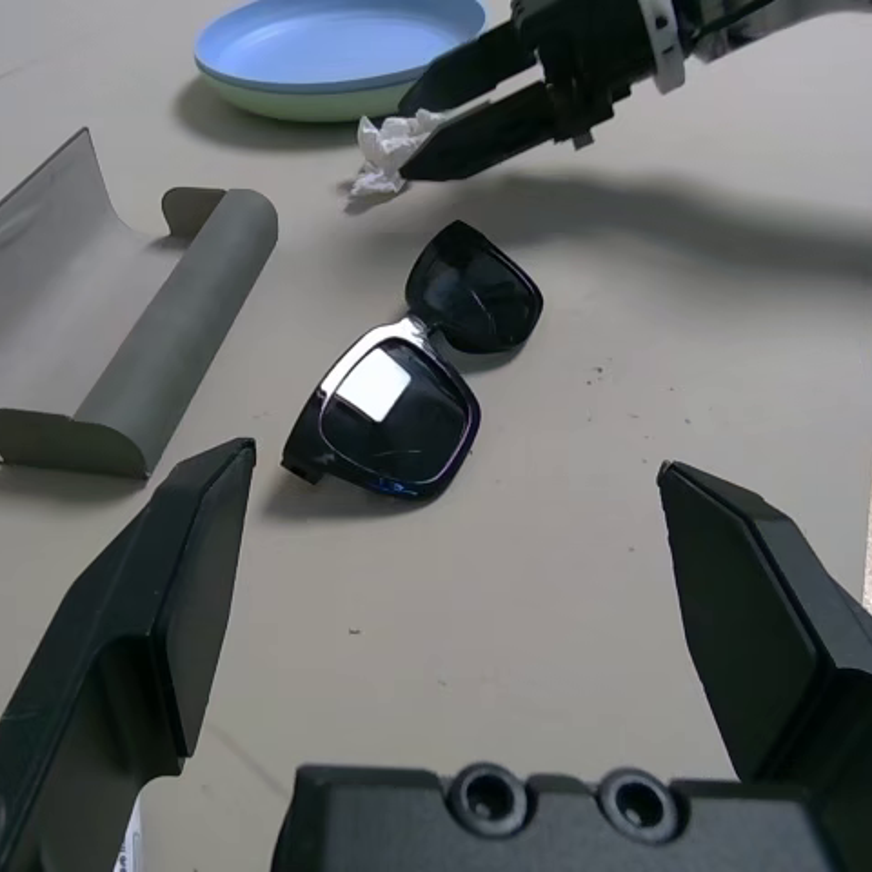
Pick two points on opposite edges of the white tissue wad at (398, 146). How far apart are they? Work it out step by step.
True size ≈ 3.7 cm
Endpoints: (394, 192), (402, 118)
Size in the image = √((402 - 394)² + (192 - 118)²) = 74 px
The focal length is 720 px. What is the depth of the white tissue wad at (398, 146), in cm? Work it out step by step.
Depth = focal length · true size / size in the image = 720 · 3.7 / 74 = 36.0 cm
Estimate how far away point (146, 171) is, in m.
0.411
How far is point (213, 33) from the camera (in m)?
0.490
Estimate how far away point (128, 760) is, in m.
0.084
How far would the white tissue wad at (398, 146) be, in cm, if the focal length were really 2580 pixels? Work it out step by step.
Depth = focal length · true size / size in the image = 2580 · 3.7 / 74 = 129.0 cm
